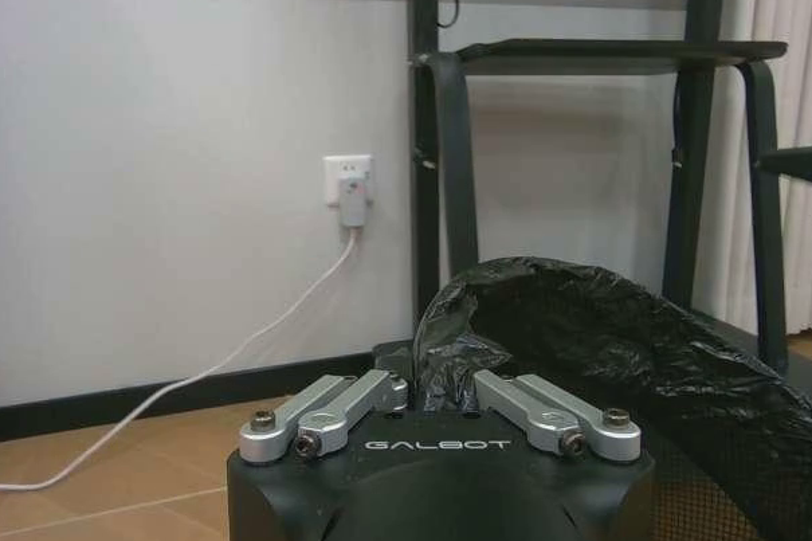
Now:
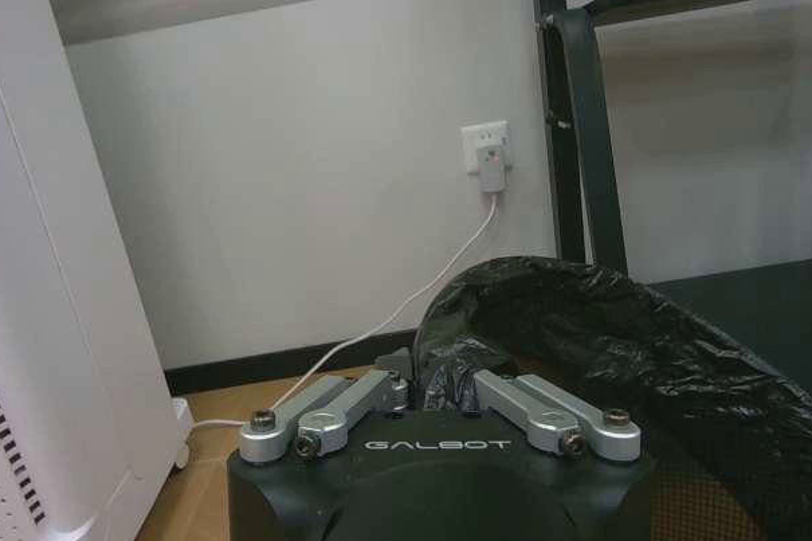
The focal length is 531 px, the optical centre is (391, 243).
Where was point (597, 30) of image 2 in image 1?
[467, 77]
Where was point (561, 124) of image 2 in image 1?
[427, 163]
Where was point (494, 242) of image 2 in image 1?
[349, 278]
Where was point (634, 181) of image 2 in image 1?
[487, 228]
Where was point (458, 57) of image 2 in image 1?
[326, 83]
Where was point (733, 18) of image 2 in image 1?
[577, 88]
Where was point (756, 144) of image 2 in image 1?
[590, 204]
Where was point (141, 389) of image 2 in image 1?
out of view
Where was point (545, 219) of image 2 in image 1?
[402, 259]
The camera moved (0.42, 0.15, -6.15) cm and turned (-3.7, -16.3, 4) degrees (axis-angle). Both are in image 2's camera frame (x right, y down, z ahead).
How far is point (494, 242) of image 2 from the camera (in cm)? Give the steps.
Same point in image 1: (349, 278)
Lens distortion: small
Corrected for the turn = (349, 278) rotated by (3.7, 16.3, -4) degrees = (503, 241)
Disparity in x = 503 - 494 = 9 px, too small to triangulate
Estimated depth ≈ 101.4 cm
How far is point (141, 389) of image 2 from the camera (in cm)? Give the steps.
Same point in image 1: out of view, so can't triangulate
Estimated depth ≈ 71.5 cm
